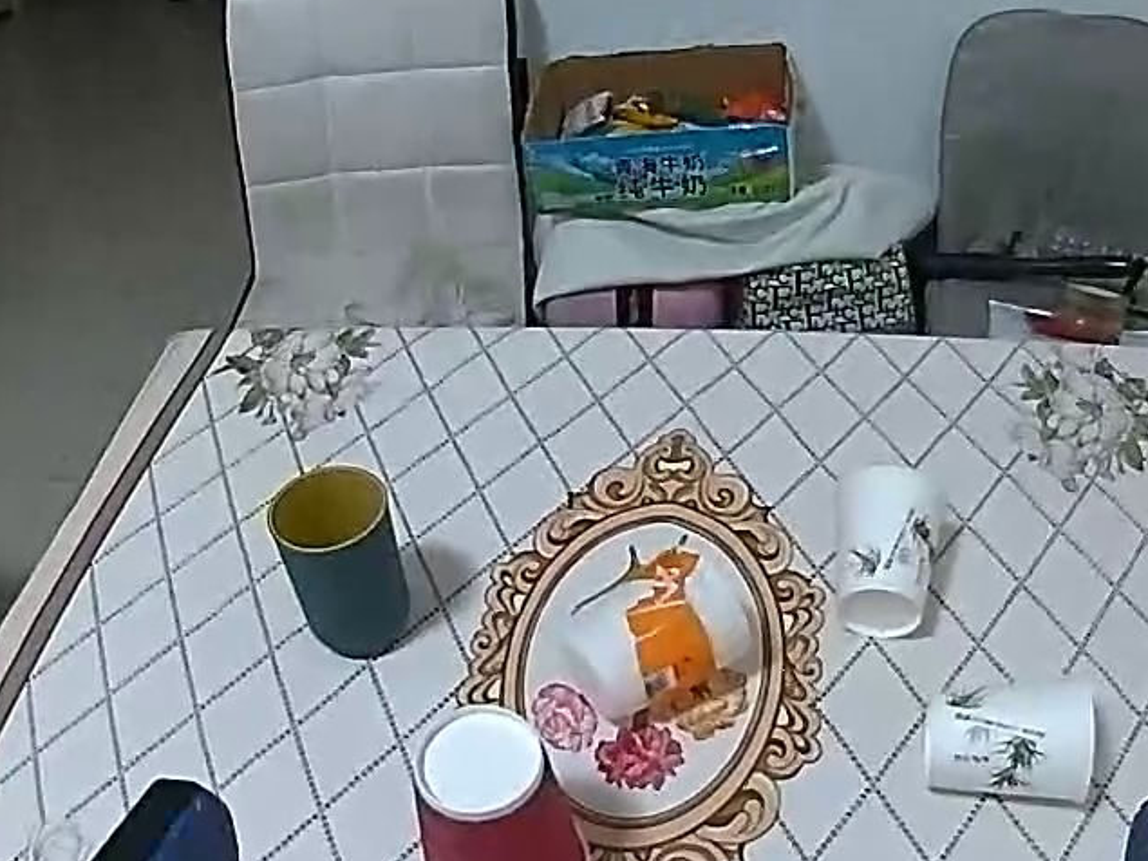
Moving from the mug @ (890, 516) to the dark teal cup @ (328, 516), does the horizontal pixel coordinate increase? Return JSON.
Answer: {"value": "no"}
Put a dot at the midpoint of the mug @ (890, 516) and the red paper cup @ (499, 834): is the mug @ (890, 516) to the dot's right or left? Return JSON.
Answer: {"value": "right"}
From the camera's own point of view, is the dark teal cup @ (328, 516) toward its right or left? Return JSON.
Answer: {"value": "left"}
Does a band rising from the image's bottom edge touch the red paper cup @ (499, 834) before it touches the dark teal cup @ (328, 516)? Return JSON.
Answer: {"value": "yes"}
